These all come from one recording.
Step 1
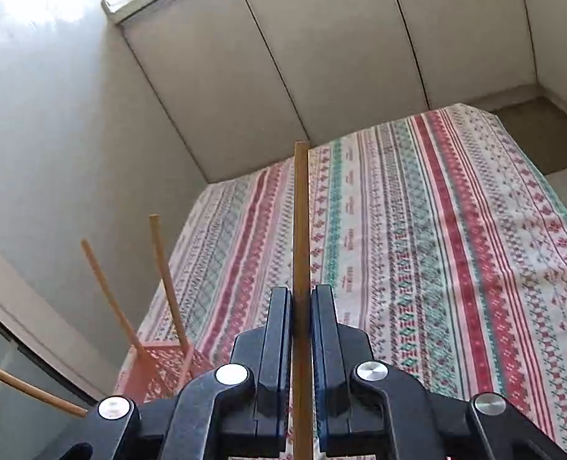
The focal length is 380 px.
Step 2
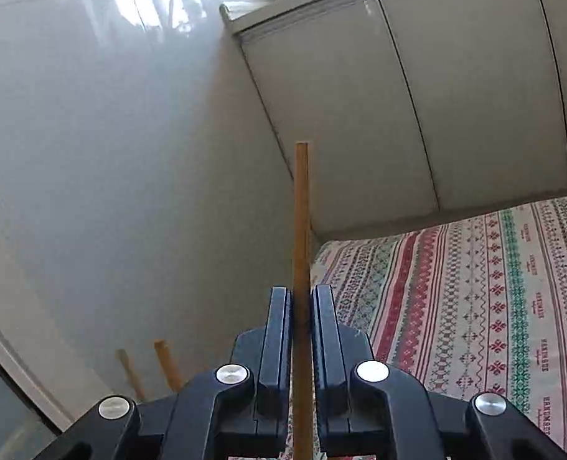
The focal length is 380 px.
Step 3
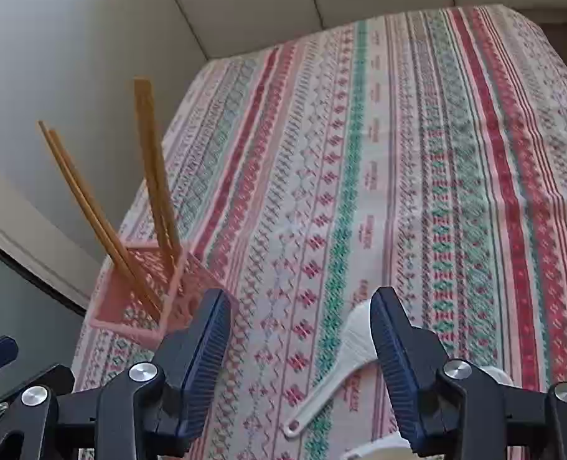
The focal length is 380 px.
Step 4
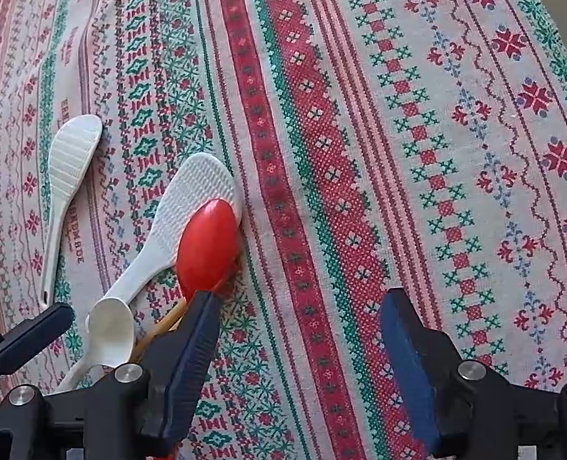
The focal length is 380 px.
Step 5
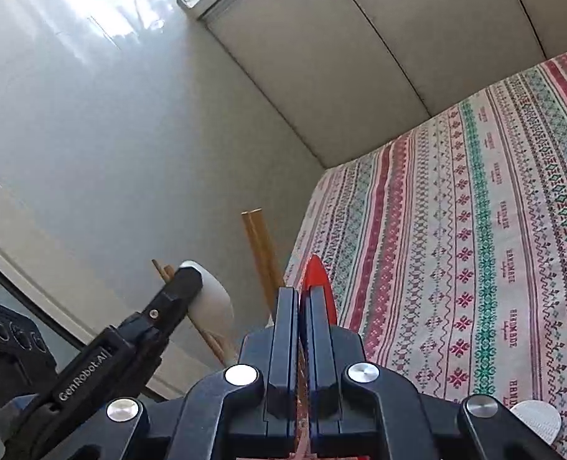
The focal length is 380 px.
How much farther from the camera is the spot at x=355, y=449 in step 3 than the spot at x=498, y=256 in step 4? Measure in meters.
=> 0.109 meters.
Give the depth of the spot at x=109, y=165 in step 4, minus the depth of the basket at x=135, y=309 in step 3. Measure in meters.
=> -0.101 meters.
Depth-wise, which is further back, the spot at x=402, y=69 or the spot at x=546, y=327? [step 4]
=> The spot at x=402, y=69.
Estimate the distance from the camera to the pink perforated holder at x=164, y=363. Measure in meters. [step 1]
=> Approx. 0.368 meters.
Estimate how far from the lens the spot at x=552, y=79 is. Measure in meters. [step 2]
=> Approx. 0.723 meters.
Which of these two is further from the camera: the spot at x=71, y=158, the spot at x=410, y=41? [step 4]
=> The spot at x=71, y=158.
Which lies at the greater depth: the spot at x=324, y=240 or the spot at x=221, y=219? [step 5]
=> The spot at x=221, y=219.
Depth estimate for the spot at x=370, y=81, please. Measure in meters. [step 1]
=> Approx. 1.072 meters.
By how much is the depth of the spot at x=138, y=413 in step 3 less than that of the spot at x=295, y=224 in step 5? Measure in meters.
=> 0.987 meters.
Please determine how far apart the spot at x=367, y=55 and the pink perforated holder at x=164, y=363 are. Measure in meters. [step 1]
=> Approx. 0.994 meters.
